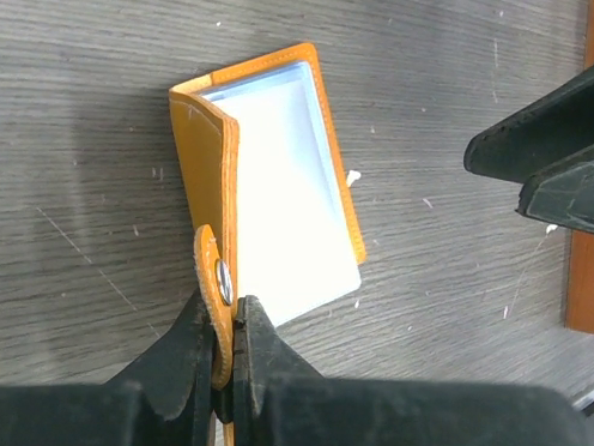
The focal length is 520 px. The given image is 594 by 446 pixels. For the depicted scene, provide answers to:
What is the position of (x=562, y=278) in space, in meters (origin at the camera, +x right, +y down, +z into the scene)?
(0.208, 0.045, 0.436)

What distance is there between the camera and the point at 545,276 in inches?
16.32

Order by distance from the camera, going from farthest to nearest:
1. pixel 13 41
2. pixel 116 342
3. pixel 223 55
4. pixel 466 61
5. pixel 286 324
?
pixel 466 61 → pixel 286 324 → pixel 223 55 → pixel 116 342 → pixel 13 41

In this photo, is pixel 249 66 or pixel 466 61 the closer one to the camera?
pixel 249 66

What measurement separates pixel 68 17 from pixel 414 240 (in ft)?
0.677

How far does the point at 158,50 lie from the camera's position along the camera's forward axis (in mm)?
181

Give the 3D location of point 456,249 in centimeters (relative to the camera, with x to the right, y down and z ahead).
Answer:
(9.5, 1.7, 32.5)

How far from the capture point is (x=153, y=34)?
0.180m

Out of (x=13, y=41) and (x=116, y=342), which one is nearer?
(x=13, y=41)

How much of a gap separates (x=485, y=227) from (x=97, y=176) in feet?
0.848

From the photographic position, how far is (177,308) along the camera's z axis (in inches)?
7.54

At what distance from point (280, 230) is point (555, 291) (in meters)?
0.306

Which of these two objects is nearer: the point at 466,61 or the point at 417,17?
the point at 417,17

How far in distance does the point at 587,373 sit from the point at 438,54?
1.130 feet

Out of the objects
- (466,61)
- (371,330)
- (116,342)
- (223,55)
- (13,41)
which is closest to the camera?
(13,41)

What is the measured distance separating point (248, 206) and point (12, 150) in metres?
0.085

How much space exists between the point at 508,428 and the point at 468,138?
1.024 ft

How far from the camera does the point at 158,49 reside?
181mm

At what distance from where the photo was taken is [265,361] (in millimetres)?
93

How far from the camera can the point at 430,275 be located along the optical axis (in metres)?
0.307

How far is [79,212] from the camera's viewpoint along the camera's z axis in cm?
16.3

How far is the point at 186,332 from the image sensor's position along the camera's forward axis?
0.108 metres

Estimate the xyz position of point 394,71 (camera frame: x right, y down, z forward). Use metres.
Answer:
(0.048, -0.076, 0.274)
